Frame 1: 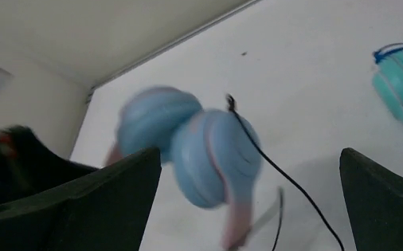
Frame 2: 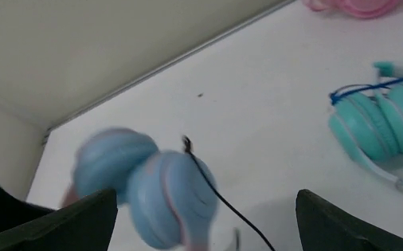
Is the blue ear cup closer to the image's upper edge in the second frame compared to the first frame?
no
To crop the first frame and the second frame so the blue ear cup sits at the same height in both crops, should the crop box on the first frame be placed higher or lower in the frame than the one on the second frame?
higher
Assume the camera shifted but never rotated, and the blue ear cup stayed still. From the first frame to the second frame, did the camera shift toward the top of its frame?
yes
